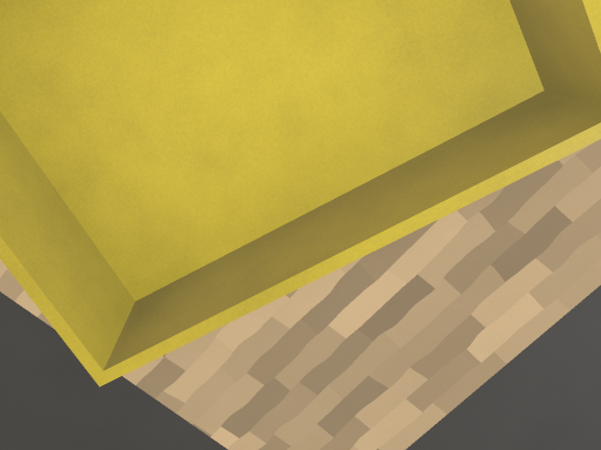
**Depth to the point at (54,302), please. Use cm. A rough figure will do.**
16 centimetres

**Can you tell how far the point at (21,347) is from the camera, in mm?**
220 millimetres

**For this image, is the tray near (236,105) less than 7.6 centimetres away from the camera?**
No

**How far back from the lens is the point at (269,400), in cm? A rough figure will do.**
23 centimetres

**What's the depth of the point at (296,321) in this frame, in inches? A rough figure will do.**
9 inches

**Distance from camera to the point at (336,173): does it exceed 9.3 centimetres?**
Yes

